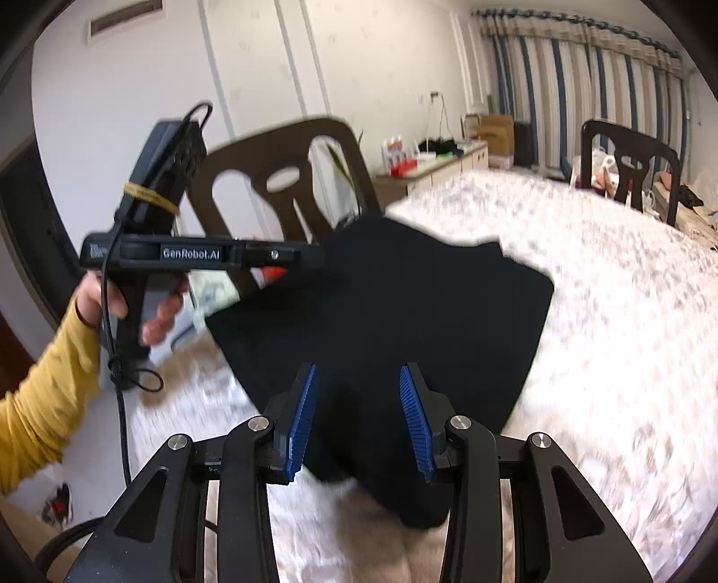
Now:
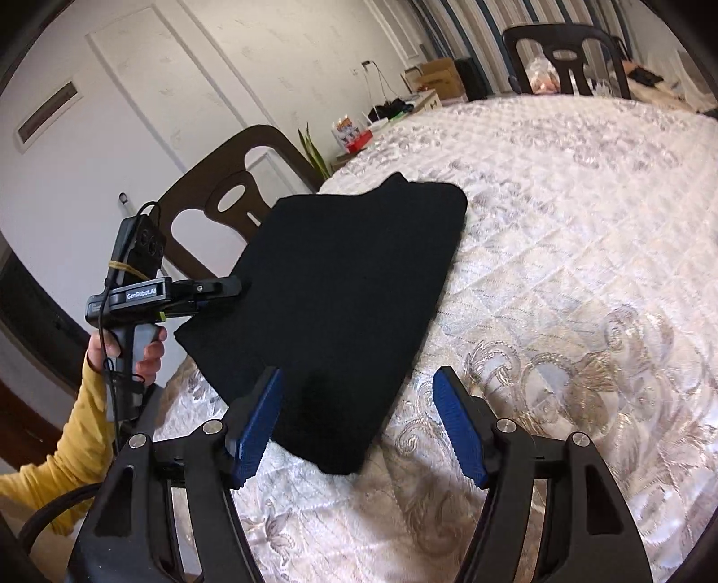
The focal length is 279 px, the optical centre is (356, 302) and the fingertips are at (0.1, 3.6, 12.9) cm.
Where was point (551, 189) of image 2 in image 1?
[613, 305]
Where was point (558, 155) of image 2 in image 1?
[620, 272]
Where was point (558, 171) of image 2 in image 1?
[619, 288]
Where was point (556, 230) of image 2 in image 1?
[615, 347]
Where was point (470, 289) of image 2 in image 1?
[546, 380]
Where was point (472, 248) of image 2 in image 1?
[550, 340]
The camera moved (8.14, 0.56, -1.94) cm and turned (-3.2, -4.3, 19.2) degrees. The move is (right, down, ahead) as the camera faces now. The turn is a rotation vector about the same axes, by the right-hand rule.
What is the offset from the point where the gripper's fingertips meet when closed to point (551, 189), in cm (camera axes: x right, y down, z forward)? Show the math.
Match in image 1: (613, 305)
Lens distortion: too large to triangulate
Estimated depth: about 17.4 cm
Right of the camera: about 16.1 cm
Down from the camera: about -9.3 cm
From the fingertips = (right, down, depth) - fingertips = (16.1, -9.3, 17.4) - (0.1, 3.6, 12.9) = (16.0, -12.9, 4.5) cm
If I closed now, would that point be between the fingertips? no
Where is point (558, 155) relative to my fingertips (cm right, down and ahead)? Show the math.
Match in image 1: (620, 272)
Lens distortion: too large to triangulate
Estimated depth: about 18.4 cm
Right of the camera: about 19.3 cm
Down from the camera: about -14.0 cm
From the fingertips = (right, down, depth) - fingertips = (19.3, -14.0, 18.4) - (0.1, 3.6, 12.9) = (19.2, -17.6, 5.5) cm
If I closed now, would that point be between the fingertips? no
